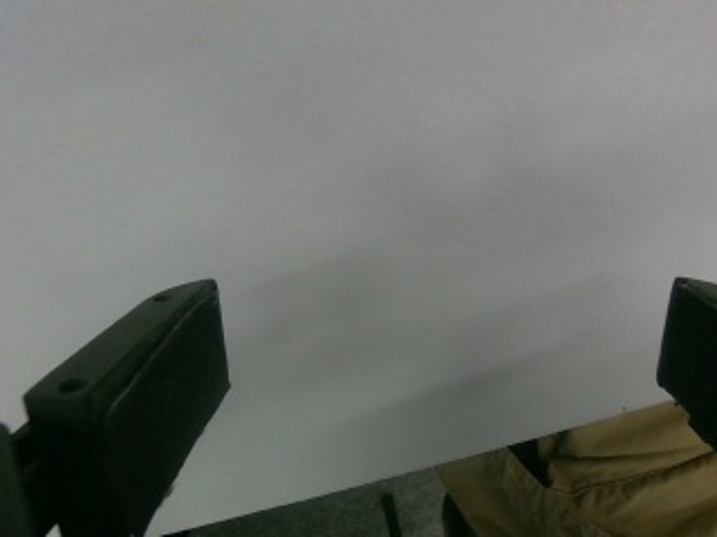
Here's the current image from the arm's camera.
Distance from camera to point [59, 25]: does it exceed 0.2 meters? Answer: No.
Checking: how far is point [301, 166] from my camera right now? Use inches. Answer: 5.6 inches.
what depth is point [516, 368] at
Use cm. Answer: 16.0 centimeters.
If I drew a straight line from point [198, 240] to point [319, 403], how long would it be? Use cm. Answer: 6.5 centimeters.
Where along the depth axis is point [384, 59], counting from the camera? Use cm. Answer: 13.4 centimeters.
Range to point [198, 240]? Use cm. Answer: 14.7 centimeters.
